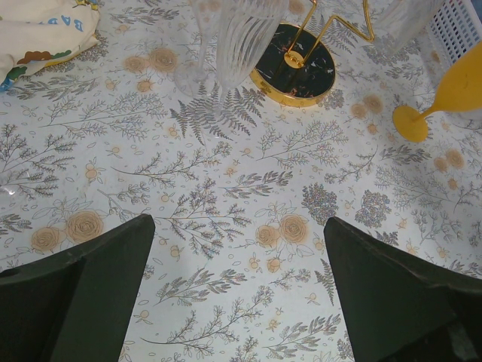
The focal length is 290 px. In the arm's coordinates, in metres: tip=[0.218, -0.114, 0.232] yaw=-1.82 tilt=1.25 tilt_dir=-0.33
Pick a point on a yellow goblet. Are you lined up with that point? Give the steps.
Yellow goblet: at (459, 90)
Where the gripper would land, going straight down: (191, 264)
Offset right in the picture: about 0.349 m
Offset up in the picture: about 0.234 m
Picture right, in the arm's axes = (cos(yaw), sin(yaw)) = (cos(-1.82), sin(-1.82)) = (-0.247, -0.969)
Picture up, in the arm's axes = (-sin(yaw), cos(yaw)) = (0.969, -0.247)
Move = offset right * picture right + offset up * picture up = 0.349 * (-0.247, -0.969) + 0.234 * (0.969, -0.247) = (0.141, -0.396) m
Goal = tip + move = (0.218, -0.114) + (0.141, -0.396) = (0.359, -0.510) m
Distance to move = sqrt(0.141^2 + (-0.396)^2) = 0.420 m
Lined up (within 0.02 m)? 0.420 >= 0.02, so no
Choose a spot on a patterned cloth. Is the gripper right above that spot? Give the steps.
Patterned cloth: at (104, 145)
Where the gripper would land, going straight down: (191, 264)
Offset right in the picture: about -0.120 m
Offset up in the picture: about 0.144 m
Picture right, in the arm's axes = (cos(yaw), sin(yaw)) = (cos(-1.82), sin(-1.82)) = (-0.247, -0.969)
Picture up, in the arm's axes = (-sin(yaw), cos(yaw)) = (0.969, -0.247)
Move = offset right * picture right + offset up * picture up = -0.120 * (-0.247, -0.969) + 0.144 * (0.969, -0.247) = (0.169, 0.081) m
Goal = tip + move = (0.218, -0.114) + (0.169, 0.081) = (0.387, -0.033) m
Distance to move = sqrt(0.169^2 + 0.081^2) = 0.187 m
Lined up (within 0.02 m)? 0.187 >= 0.02, so no
